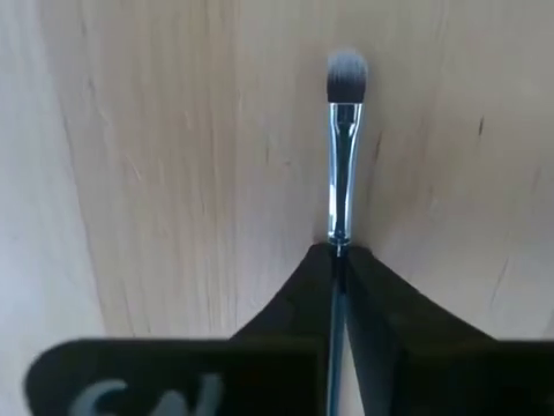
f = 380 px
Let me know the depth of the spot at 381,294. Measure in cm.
7.4 cm

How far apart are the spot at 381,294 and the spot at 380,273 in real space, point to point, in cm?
1.0 cm

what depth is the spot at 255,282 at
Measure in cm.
11.5 cm

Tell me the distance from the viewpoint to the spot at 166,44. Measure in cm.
8.8 cm

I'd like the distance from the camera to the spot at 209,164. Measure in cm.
10.0 cm

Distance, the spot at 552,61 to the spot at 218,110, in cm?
7.7 cm

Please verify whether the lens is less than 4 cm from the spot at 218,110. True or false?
False

